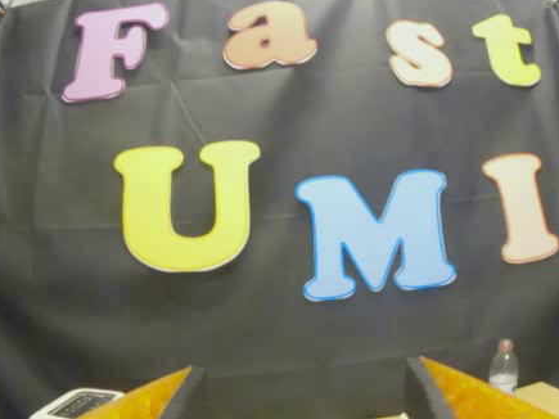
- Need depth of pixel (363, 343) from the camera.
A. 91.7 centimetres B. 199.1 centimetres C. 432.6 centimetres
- A
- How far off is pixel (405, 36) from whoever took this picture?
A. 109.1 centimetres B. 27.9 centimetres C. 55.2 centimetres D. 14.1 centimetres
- A
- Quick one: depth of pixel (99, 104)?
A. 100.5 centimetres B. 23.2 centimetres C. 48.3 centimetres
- A
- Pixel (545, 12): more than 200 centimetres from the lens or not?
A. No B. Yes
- A
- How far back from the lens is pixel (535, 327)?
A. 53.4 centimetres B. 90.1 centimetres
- B
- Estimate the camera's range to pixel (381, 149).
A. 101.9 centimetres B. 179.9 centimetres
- A
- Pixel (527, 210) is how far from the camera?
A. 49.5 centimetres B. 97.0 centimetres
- B
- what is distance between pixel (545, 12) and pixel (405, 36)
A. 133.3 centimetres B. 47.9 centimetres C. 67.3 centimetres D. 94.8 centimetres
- C
